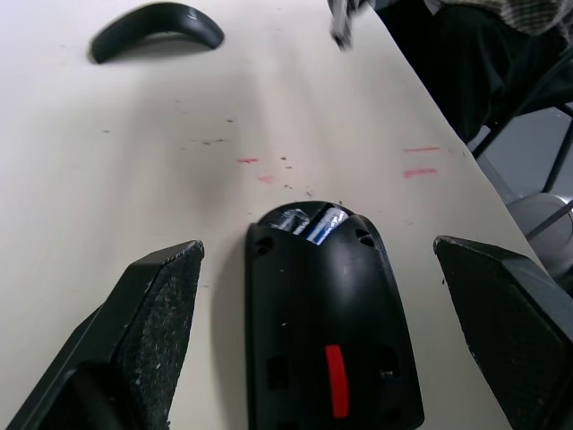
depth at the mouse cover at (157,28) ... 290 mm
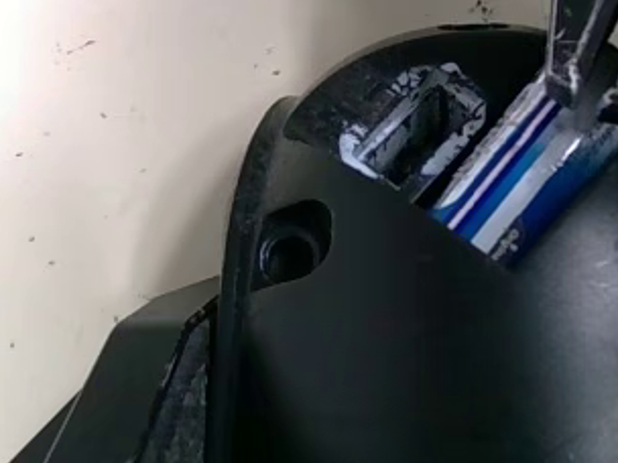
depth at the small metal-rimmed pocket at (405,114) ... 86 mm
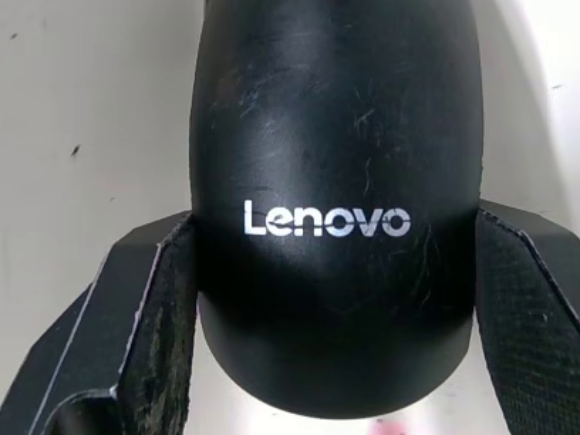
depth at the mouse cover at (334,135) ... 86 mm
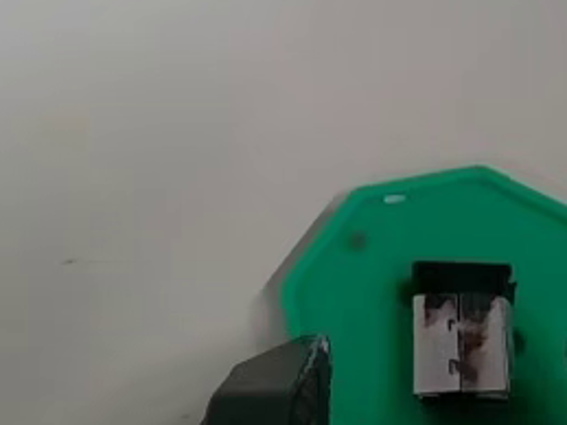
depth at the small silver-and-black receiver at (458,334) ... 106 mm
